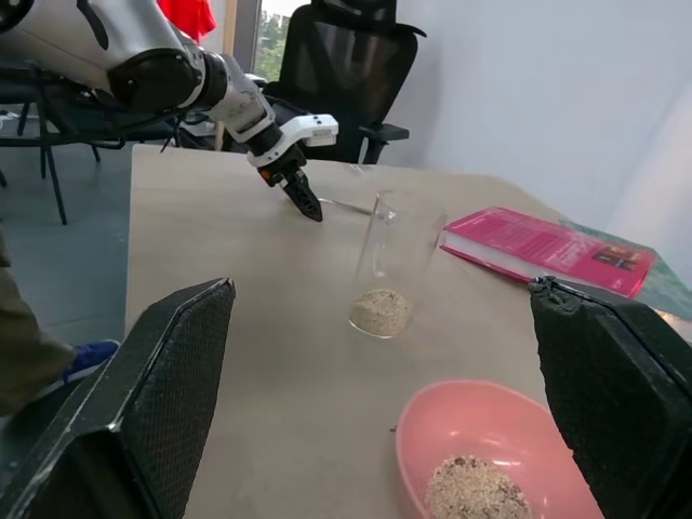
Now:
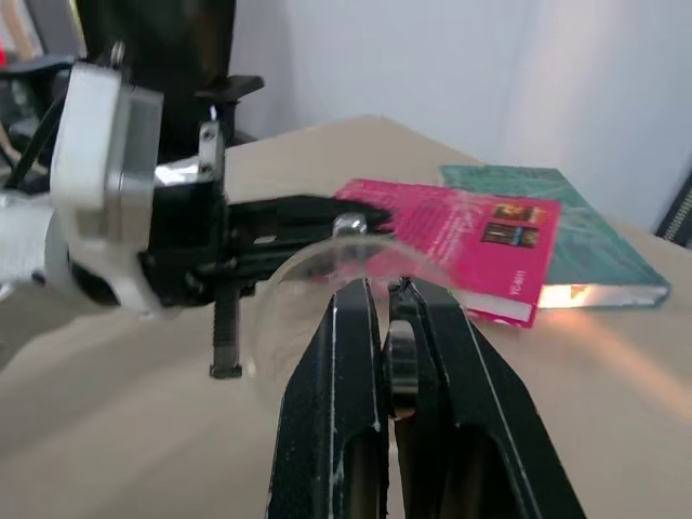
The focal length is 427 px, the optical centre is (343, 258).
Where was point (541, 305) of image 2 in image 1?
hidden
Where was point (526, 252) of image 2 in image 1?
[625, 272]
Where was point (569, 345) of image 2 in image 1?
hidden
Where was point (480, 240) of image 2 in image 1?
[591, 258]
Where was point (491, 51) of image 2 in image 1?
[614, 154]
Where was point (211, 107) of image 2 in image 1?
[364, 139]
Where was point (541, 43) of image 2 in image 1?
[659, 157]
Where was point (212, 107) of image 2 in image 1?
[365, 139]
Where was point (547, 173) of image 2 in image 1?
[646, 248]
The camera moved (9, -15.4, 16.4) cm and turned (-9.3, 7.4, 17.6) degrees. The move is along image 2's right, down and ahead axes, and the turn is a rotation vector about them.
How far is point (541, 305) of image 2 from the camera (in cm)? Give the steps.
In image 1: hidden, so can't triangulate
Estimated depth: about 39.6 cm
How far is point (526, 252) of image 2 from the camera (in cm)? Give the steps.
In image 1: (625, 272)
Lens distortion: small
Without the rotation = (625, 272) rotated by (9.3, -7.4, -17.6) degrees = (539, 131)
Disparity in y = 131 - 252 = -121 px
Pixels from centre = 131 - 258 = -127 px
Depth = (focal length * move down - pixels from centre * move ahead) / disparity = (427 * (-15.4) - (-127) * 16.4) / (-121) = (-6575.8 - (-2082.8)) / (-121) = -4493 / (-121) = 37.1 cm
